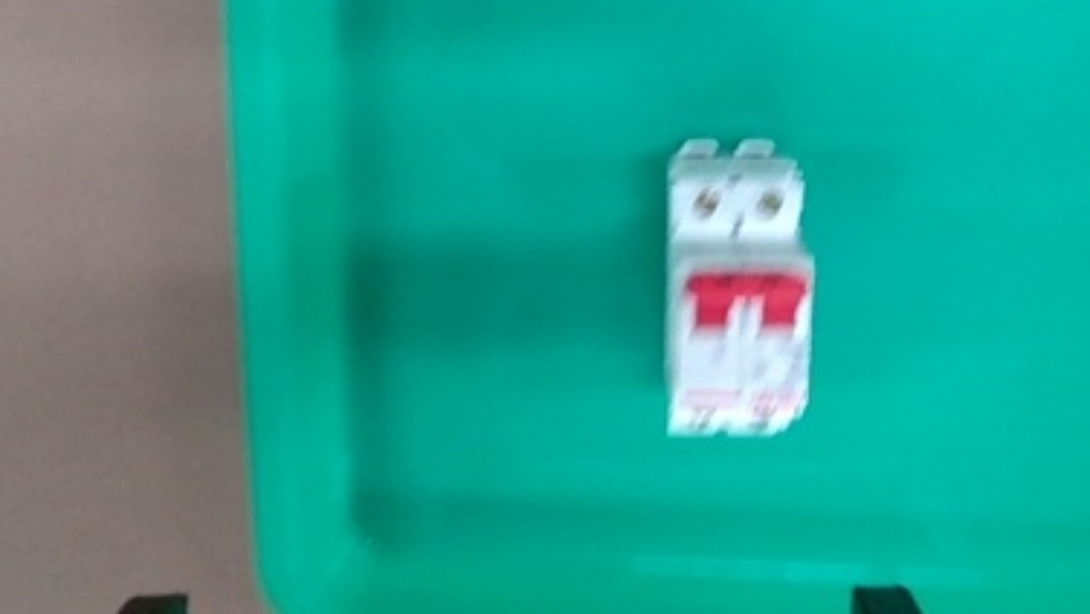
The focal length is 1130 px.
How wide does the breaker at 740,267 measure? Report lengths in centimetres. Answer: 3.8
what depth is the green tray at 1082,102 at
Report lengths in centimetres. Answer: 34.5
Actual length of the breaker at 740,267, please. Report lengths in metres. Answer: 0.084
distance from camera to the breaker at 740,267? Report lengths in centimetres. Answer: 29.4
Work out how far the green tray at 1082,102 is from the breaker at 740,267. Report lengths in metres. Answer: 0.132
